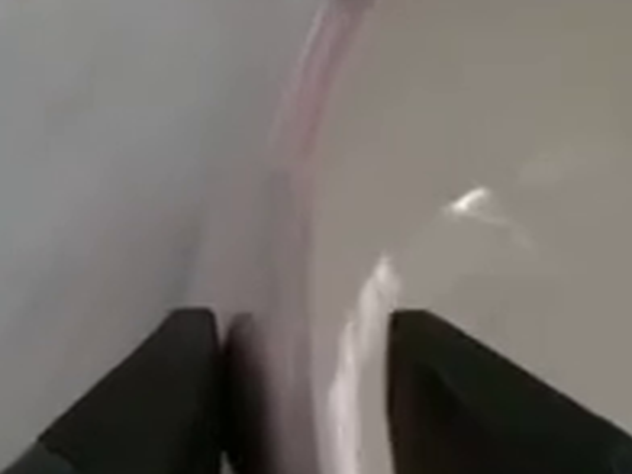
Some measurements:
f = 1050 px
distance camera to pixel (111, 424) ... 7.9 centimetres
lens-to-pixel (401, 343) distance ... 10.2 centimetres
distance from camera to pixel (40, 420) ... 17.7 centimetres
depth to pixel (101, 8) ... 20.6 centimetres
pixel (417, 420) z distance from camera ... 9.6 centimetres
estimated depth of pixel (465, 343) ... 9.9 centimetres
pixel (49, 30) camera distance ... 19.9 centimetres
